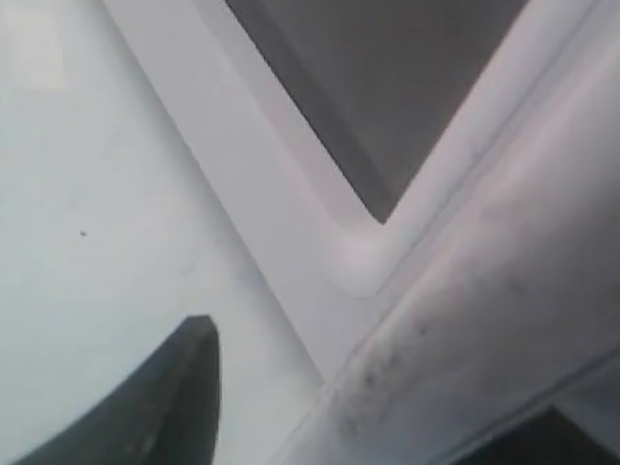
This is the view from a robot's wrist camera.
1. How much is the distance from the surface at (160, 122) to the surface at (46, 100)?
roughly 33 mm
2. How far off is the surface at (61, 295) from the surface at (35, 156)?
roughly 42 mm
3. From where this photo was taken, how far away is the surface at (84, 141)?
roughly 195 mm
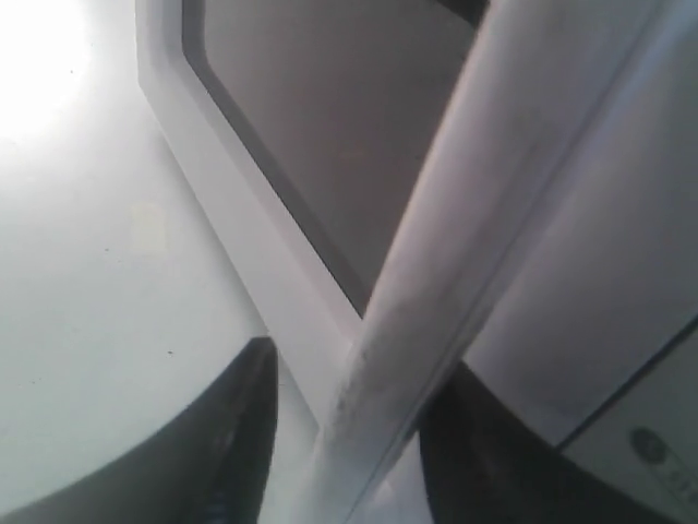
4. How much is the distance from the surface at (149, 370) to the surface at (244, 292)?
roughly 48 mm
5. How far off is the surface at (142, 478) from the surface at (436, 499)?
roughly 56 mm
6. From where this photo was taken, how far away is the surface at (71, 42)?
roughly 342 mm
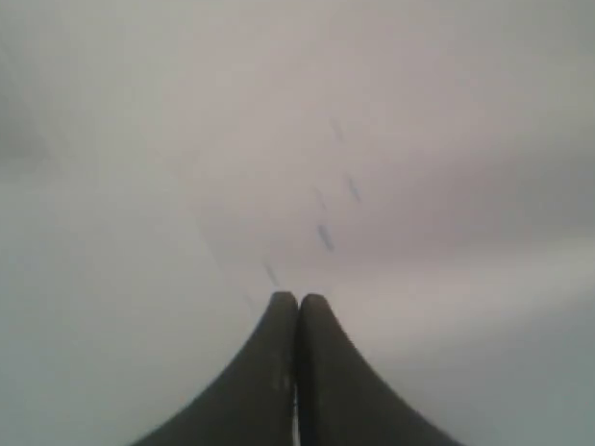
7. How much is the distance from the surface at (279, 404) to the surface at (336, 399)?
roughly 9 mm
8. How far off is the surface at (246, 399) from the surface at (276, 360)?
roughly 13 mm
9. From where this photo was taken, how far away is the surface at (285, 350)?
roughly 90 mm
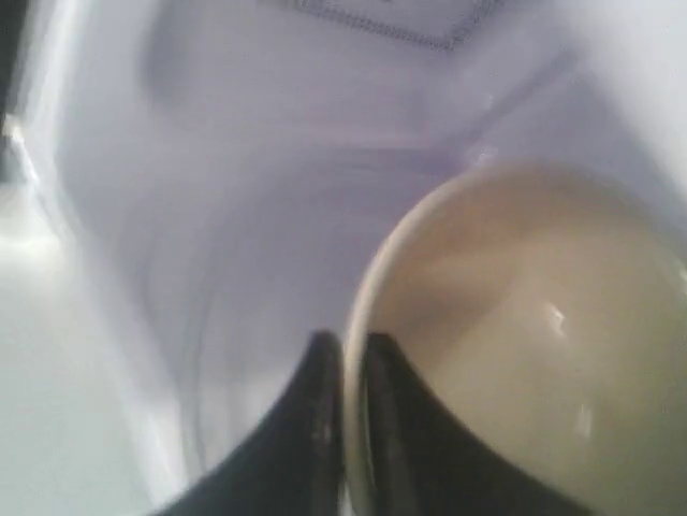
10. How much is the distance from the surface at (345, 371) to the surface at (397, 459)?
roughly 31 mm
11. How far off is the surface at (453, 463) from the surface at (300, 401)?
roughly 27 mm
12. From where this photo was taken, how far away is the surface at (307, 427)?
roughly 79 mm
